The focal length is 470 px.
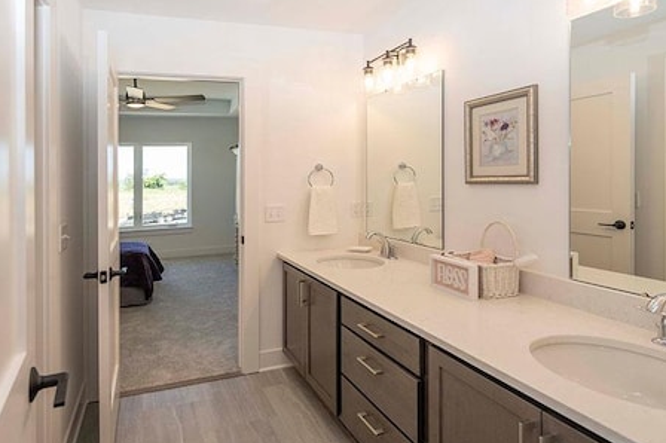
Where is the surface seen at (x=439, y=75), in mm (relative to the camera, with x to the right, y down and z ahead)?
(590, -811, 2548)

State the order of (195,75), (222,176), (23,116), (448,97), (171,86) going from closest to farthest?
(23,116) < (448,97) < (195,75) < (171,86) < (222,176)

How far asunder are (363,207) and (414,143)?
789 mm

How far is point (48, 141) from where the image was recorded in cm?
192

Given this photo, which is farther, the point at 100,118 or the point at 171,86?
the point at 171,86

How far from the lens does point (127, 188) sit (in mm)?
7697

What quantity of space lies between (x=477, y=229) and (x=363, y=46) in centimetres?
181

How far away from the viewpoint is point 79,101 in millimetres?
2741

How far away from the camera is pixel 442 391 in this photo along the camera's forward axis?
5.08ft

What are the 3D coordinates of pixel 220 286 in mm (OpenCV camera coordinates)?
(-1362, 783, 6001)

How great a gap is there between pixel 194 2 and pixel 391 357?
2314mm

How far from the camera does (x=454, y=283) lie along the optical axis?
2.04 m

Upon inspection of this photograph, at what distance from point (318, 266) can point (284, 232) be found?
0.63 m

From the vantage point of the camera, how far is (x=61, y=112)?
2.21m

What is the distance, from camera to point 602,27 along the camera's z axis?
1610 mm

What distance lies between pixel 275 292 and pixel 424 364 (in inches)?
73.9

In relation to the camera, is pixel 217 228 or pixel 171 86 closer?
pixel 171 86

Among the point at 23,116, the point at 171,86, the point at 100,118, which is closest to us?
the point at 23,116

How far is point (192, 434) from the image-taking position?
2576 mm

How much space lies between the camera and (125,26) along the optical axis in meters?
2.99

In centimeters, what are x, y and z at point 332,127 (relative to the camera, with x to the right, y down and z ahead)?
(0, -69, 341)

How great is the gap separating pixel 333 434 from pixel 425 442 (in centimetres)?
97

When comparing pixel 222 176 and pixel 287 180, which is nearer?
pixel 287 180
